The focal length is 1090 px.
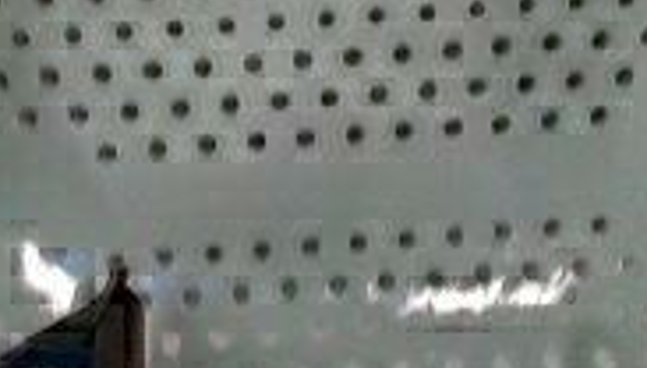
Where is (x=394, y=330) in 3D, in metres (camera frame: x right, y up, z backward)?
(0.013, -0.028, -0.212)

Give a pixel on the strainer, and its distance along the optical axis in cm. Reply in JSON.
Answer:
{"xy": [302, 12], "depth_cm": 20.4}

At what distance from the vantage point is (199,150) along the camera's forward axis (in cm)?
20.4

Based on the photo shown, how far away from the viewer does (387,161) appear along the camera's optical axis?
0.209 meters

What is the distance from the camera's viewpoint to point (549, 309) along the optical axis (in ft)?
0.705

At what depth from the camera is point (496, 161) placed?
8.31 inches

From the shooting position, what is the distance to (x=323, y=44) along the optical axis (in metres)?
0.204

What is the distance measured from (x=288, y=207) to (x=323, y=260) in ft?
0.040

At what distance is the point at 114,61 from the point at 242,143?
0.028m

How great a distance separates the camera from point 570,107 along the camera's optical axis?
8.33 inches

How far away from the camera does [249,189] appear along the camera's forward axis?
206mm

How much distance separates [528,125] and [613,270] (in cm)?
3.2

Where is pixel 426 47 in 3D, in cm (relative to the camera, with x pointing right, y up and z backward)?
(1.9, 2.6, -20.7)

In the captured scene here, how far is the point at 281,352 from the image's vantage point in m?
0.209
